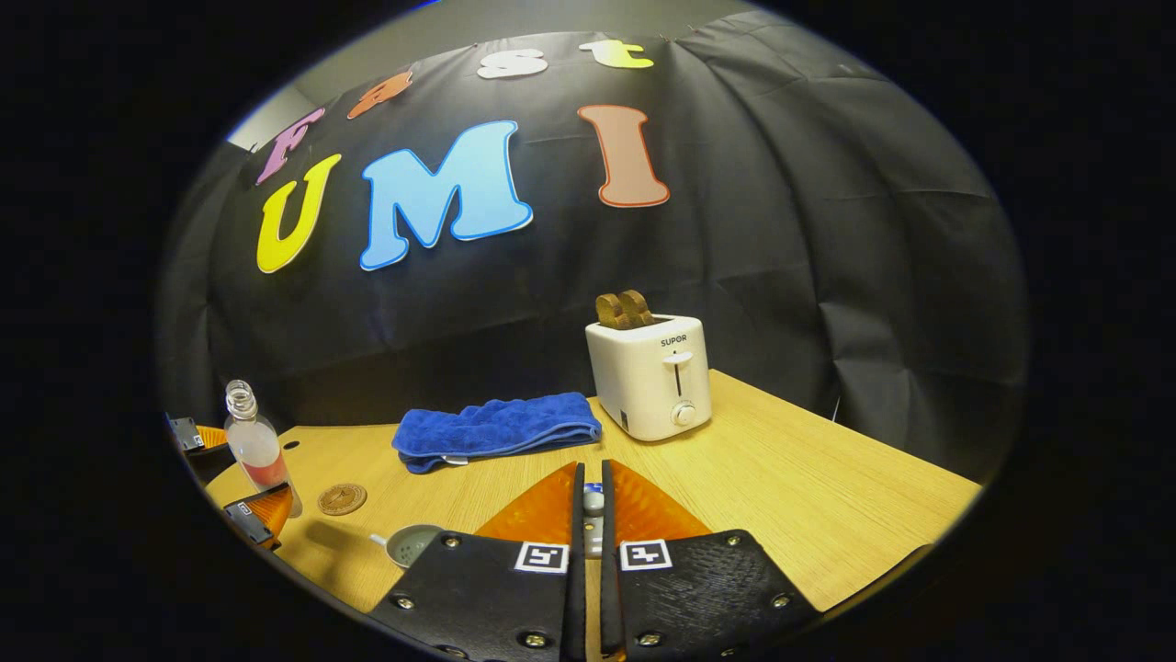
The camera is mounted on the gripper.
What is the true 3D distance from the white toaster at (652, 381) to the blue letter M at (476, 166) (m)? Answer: approx. 0.550 meters
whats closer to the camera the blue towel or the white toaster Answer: the white toaster
